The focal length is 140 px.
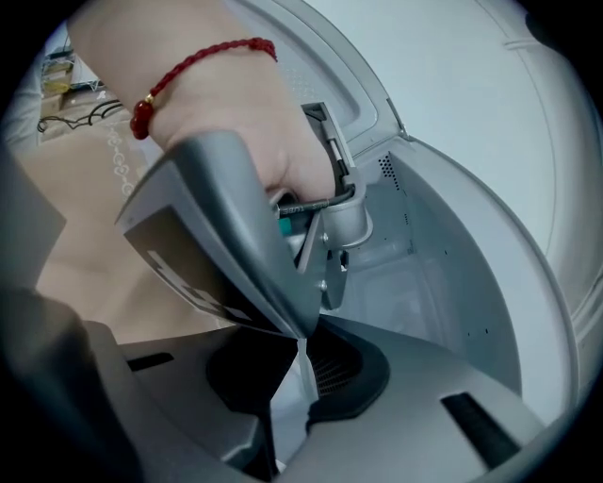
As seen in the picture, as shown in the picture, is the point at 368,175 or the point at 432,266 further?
the point at 432,266

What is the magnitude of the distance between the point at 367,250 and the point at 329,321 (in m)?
0.287

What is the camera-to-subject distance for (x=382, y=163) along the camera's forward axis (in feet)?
0.495

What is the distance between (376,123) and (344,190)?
0.389ft

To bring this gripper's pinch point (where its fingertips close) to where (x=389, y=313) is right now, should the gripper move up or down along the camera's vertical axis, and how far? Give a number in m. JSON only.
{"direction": "down", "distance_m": 0.103}

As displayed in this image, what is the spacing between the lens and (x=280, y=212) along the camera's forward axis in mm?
72

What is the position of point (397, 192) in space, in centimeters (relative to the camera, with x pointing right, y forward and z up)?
(13.8, 17.8, 7.2)

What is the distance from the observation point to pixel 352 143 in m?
0.145

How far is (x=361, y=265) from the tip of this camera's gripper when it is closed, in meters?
0.291

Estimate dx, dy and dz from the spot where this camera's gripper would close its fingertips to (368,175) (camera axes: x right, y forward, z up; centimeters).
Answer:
(9.5, 6.1, 14.1)

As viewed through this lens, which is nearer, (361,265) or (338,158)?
(338,158)

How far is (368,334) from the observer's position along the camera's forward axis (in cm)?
5.4

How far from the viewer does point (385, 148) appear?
5.41 inches

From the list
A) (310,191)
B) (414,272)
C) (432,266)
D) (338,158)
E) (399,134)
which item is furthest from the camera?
(414,272)

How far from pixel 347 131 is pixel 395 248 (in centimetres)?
26.3

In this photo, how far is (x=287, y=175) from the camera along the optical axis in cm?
6.9

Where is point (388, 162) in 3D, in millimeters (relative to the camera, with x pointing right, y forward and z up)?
(107, 147, 99)

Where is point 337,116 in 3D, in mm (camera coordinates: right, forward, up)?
(42, 130, 145)

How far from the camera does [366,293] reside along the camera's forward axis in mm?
328

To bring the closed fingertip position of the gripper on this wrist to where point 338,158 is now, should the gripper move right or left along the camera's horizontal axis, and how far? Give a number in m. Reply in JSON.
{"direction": "right", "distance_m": 0.035}

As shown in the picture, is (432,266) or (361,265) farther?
(361,265)

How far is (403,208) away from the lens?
0.643 ft

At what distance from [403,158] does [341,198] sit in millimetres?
108

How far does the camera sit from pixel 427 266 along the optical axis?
222mm

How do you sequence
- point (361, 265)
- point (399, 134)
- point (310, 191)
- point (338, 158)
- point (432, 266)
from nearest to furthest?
point (310, 191) → point (338, 158) → point (399, 134) → point (432, 266) → point (361, 265)

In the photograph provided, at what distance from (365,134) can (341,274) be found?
0.527ft

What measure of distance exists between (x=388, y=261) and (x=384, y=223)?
0.410ft
